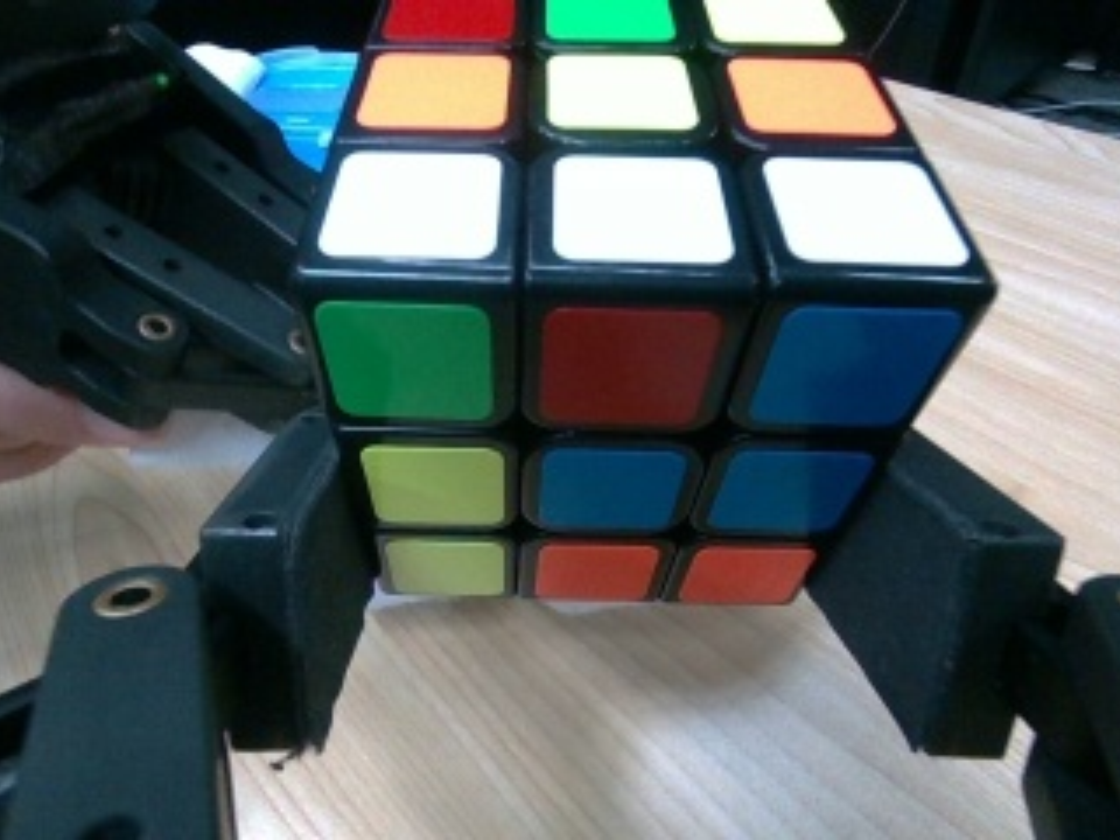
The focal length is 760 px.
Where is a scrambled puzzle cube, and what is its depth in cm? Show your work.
Pixel: (614, 330)
Endpoints: (299, 301), (988, 301)
Size in the image = 988 - 299 = 689 px
Actual size ≈ 5.2 cm
Depth = focal length · actual size / size in the image = 760 · 5.2 / 689 = 5.7 cm
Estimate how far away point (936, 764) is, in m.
0.174
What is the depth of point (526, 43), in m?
0.076
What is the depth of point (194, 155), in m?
0.141
